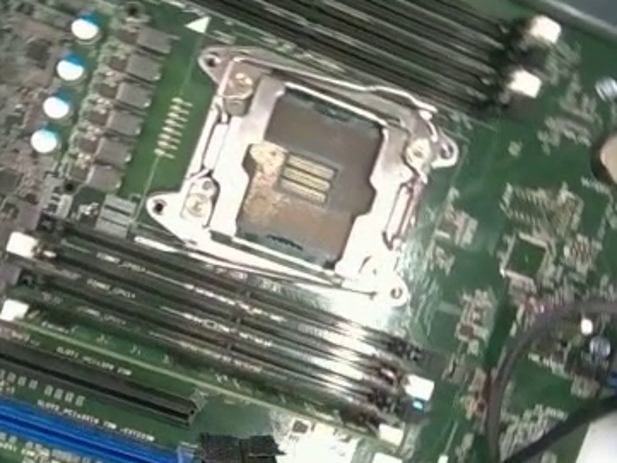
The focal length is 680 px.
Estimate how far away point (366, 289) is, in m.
0.251
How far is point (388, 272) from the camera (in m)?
0.251
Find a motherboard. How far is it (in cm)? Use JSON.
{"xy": [246, 175], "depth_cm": 23.9}
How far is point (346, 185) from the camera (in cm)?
24.7
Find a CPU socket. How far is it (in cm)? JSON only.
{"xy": [311, 164], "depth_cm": 24.6}
